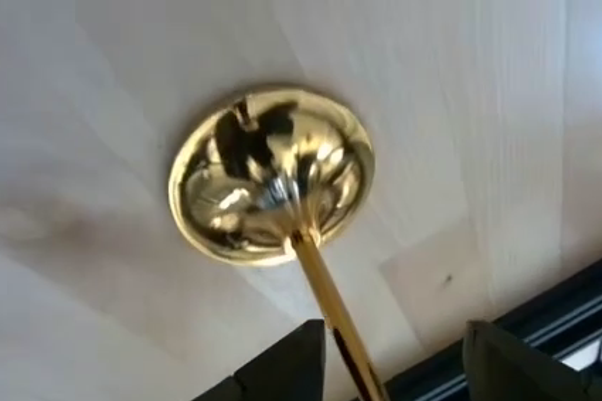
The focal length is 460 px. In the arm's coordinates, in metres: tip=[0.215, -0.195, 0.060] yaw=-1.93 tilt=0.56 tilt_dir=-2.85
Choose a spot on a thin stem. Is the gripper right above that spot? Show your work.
Thin stem: pixel (336, 319)
Where the gripper would land: (319, 202)
Error right in the image ≈ -0.007 m (measured in the arm's xy plane; from this camera angle, the point appears right of the landing spot)
Error up in the image ≈ -0.013 m
Image right, in the arm's axes = (cos(yaw), sin(yaw)) = (cos(-1.93), sin(-1.93)) = (-0.352, -0.936)
Image up, in the arm's axes = (-sin(yaw), cos(yaw)) = (0.936, -0.352)
Move = error right * image right + error up * image up = -0.007 * (-0.352, -0.936) + (-0.013) * (0.936, -0.352) = (-0.010, 0.011) m
New position = tip + move = (0.215, -0.195) + (-0.010, 0.011) = (0.205, -0.184) m
Length of the move = sqrt((-0.010)^2 + 0.011^2) = 0.015 m
Lined up (within 0.02 m)? 0.015 < 0.02, so yes
